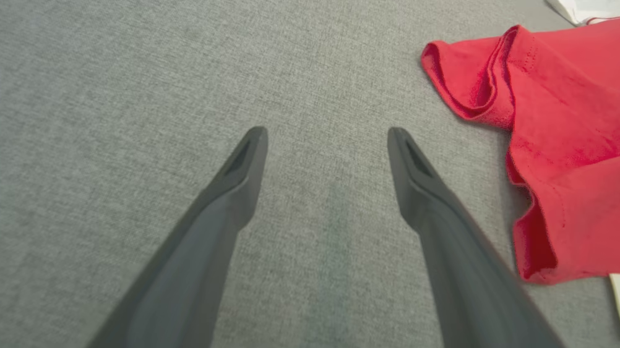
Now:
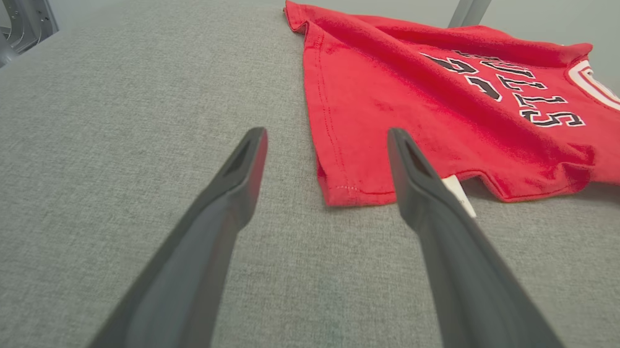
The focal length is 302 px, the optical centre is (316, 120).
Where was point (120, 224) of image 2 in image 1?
[131, 26]
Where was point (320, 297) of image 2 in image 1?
[333, 138]
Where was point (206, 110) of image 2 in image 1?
out of view
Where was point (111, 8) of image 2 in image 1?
out of view
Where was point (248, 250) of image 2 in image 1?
[265, 81]
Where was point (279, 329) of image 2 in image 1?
[289, 154]
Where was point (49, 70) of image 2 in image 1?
out of view
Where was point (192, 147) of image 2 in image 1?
out of view
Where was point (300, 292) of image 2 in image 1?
[314, 129]
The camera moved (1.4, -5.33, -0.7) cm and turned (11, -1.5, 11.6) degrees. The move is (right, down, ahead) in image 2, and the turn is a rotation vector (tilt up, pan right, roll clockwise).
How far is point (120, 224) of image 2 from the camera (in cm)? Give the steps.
Same point in image 1: (131, 26)
Lens distortion: small
Corrected for the turn = (131, 26) rotated by (-11, 1.5, -11.6) degrees = (138, 123)
Parallax in y = 123 − 224 = -101 px
Pixels from centre = 123 − 120 = 3 px
Depth = (focal length × move down − pixels from centre × move ahead) ÷ parallax = (302 × (-5.33) − 3 × (-0.7)) ÷ (-101) = (-1609.66 − (-2.1)) ÷ (-101) = -1607.56 ÷ (-101) = 15.9 cm
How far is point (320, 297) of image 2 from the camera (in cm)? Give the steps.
Same point in image 1: (333, 138)
Lens distortion: small
Corrected for the turn = (333, 138) rotated by (-11, 1.5, -11.6) degrees = (351, 193)
Parallax in y = 193 − 297 = -104 px
Pixels from centre = 193 − 120 = 73 px
Depth = (focal length × move down − pixels from centre × move ahead) ÷ parallax = (302 × (-5.33) − 73 × (-0.7)) ÷ (-104) = (-1609.66 − (-51.1)) ÷ (-104) = -1558.56 ÷ (-104) = 15.0 cm
